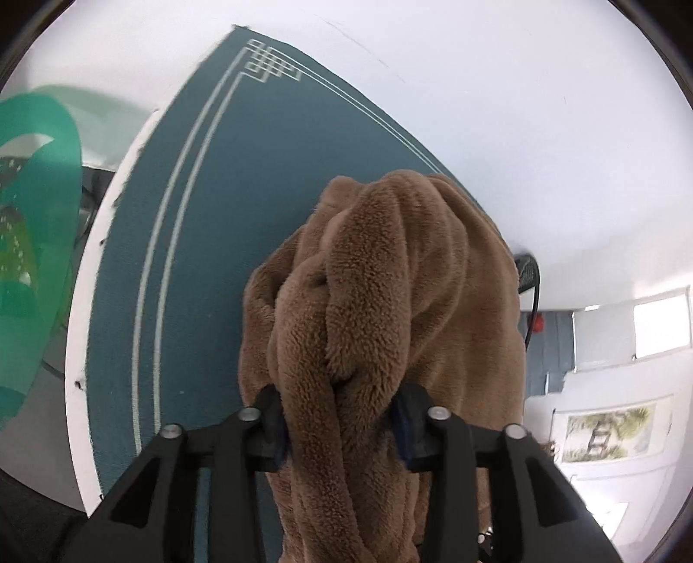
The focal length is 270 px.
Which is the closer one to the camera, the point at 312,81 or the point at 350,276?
the point at 350,276

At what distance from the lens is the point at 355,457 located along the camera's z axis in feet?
0.247

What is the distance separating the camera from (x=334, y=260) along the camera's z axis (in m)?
0.080

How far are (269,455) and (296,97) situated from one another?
306 millimetres

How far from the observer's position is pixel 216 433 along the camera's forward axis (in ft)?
0.216

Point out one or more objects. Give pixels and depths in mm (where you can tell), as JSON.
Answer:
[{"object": "teal table mat", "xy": [208, 207]}, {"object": "fluffy brown fleece garment", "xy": [389, 304], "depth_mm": 80}]

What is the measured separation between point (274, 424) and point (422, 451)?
0.044 meters

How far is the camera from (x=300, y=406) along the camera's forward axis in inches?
2.91

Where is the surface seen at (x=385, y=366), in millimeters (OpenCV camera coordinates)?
(13, 22, 76)

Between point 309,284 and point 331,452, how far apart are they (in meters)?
0.054

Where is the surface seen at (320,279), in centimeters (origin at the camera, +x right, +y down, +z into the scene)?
(-0.7, -0.4, 8.4)

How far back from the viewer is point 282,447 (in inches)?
2.65

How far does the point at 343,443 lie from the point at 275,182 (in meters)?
0.192

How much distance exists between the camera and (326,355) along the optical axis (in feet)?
0.250

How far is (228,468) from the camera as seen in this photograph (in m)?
0.049

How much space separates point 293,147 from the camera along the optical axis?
0.215 metres
